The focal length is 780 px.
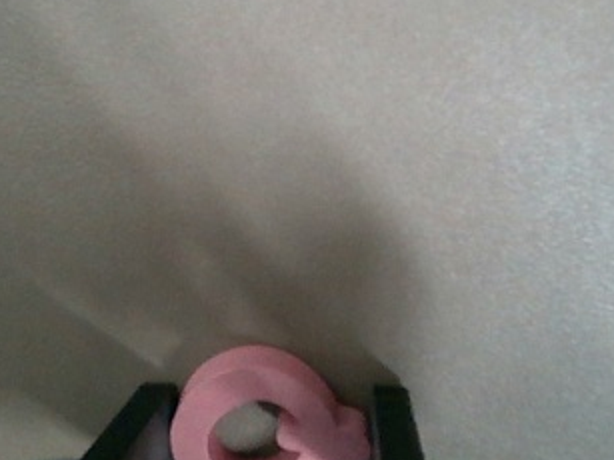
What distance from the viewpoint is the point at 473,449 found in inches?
6.38

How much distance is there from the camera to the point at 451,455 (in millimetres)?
162

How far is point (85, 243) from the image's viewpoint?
0.476 ft

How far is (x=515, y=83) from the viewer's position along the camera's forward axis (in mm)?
136

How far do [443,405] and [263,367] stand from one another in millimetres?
38

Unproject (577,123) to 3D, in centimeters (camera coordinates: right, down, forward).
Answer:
(4.9, -2.0, 13.9)

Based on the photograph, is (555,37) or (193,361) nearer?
(555,37)

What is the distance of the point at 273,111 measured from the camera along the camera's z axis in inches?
5.41

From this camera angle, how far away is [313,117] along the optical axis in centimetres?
13.8

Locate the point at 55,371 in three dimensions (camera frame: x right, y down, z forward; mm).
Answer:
(-49, 27, 154)

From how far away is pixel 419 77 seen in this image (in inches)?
5.34

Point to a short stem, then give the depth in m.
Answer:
[325, 431], 0.153 m

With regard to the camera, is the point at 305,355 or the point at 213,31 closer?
the point at 213,31

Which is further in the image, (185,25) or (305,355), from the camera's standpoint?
(305,355)

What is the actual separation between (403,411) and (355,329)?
0.70 inches

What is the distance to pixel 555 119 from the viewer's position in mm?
139

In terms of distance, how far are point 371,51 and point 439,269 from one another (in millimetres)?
44

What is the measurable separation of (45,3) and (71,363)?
69 millimetres
